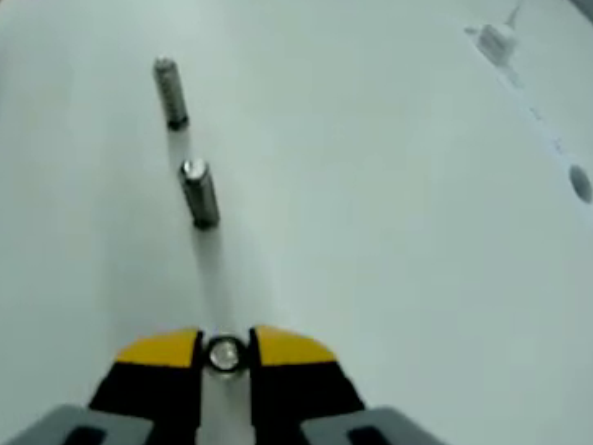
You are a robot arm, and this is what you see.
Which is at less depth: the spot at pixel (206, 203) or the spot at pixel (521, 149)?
The spot at pixel (206, 203).
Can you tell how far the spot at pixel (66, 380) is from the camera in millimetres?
About 145 millimetres.
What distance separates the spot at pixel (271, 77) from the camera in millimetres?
About 249 millimetres.
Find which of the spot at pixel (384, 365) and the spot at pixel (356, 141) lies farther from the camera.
The spot at pixel (356, 141).
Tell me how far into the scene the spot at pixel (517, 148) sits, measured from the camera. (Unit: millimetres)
About 256 millimetres.
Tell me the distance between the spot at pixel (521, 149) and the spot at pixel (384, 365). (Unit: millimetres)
About 220 millimetres.
